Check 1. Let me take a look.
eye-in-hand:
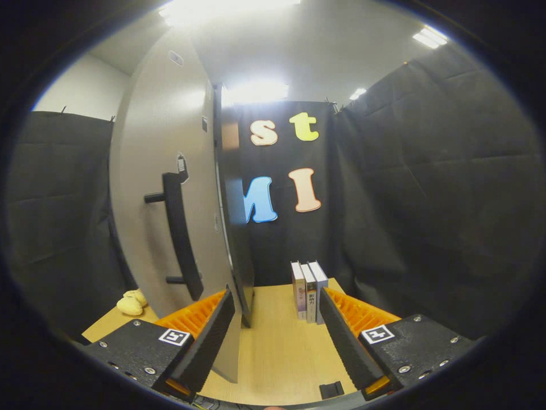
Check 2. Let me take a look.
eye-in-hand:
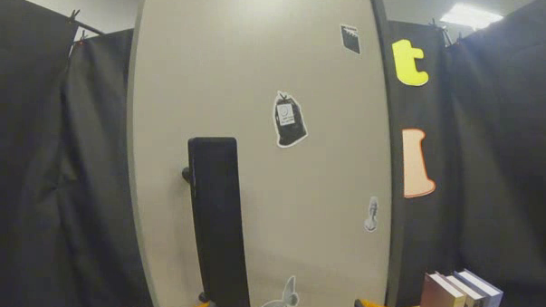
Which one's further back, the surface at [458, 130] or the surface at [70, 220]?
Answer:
The surface at [458, 130].
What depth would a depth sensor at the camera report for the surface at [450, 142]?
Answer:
About 110.0 cm.
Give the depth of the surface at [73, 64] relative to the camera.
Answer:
About 105.4 cm.
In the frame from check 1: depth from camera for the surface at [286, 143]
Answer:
About 117.6 cm.
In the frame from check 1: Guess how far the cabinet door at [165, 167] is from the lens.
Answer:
About 21.9 cm.
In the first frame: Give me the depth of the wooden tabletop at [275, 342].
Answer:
About 45.1 cm.
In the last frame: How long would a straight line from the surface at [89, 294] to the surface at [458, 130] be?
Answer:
About 168.1 cm.
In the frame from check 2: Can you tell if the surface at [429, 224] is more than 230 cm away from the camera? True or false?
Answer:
False.
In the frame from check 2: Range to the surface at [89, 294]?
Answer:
About 83.7 cm.
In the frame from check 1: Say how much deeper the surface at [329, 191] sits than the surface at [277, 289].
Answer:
About 31.0 cm.
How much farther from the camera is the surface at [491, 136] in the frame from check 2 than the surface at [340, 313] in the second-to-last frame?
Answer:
87.2 cm.
